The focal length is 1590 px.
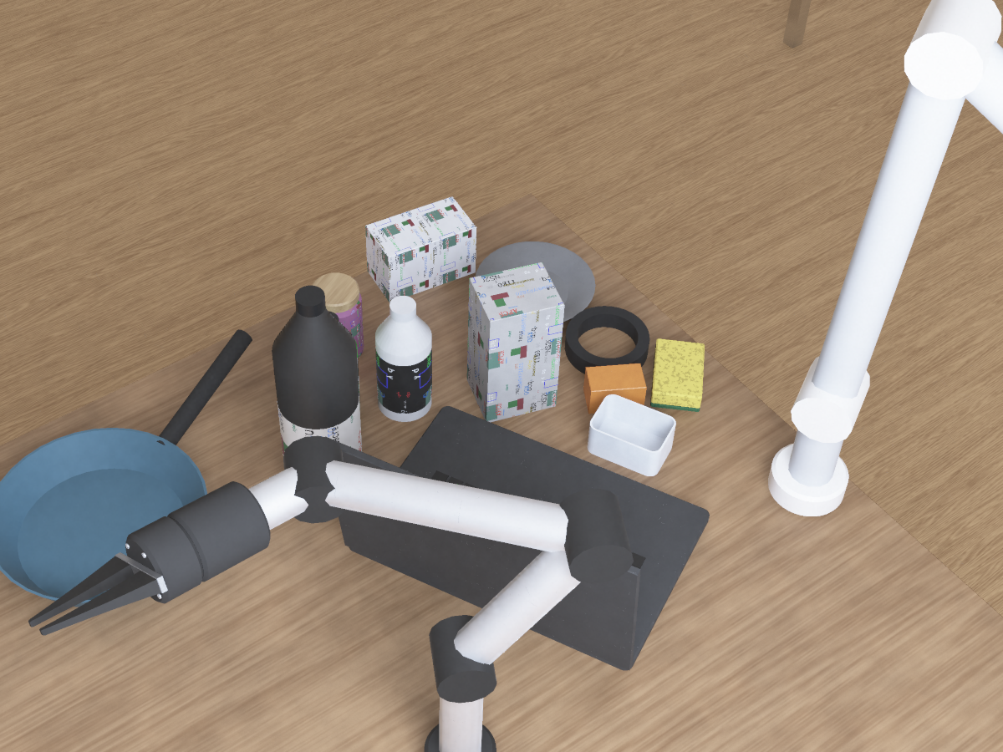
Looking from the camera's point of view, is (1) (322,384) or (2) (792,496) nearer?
(1) (322,384)

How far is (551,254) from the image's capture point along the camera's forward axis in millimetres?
2078

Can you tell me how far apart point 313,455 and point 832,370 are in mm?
571

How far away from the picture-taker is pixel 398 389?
72.96 inches

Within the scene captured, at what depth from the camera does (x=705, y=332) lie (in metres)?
3.128

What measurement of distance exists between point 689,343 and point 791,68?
193.6 centimetres

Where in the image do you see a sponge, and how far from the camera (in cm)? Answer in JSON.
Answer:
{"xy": [678, 375], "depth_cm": 192.3}

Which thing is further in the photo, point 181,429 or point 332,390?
point 181,429

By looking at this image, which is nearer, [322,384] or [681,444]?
[322,384]

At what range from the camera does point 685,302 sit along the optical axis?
10.448 feet

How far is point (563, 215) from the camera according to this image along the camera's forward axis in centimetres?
334.8

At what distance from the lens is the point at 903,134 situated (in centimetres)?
143.2

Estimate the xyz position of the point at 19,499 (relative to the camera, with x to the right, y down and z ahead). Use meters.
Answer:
(-0.539, 0.138, 1.775)

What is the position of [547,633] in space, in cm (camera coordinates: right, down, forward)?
(4.9, 27.5, 169.0)

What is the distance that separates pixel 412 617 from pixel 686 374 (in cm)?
46.7

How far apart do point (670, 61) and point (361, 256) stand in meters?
0.970

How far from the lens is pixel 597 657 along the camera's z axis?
1.677 meters

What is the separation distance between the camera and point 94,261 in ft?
10.525
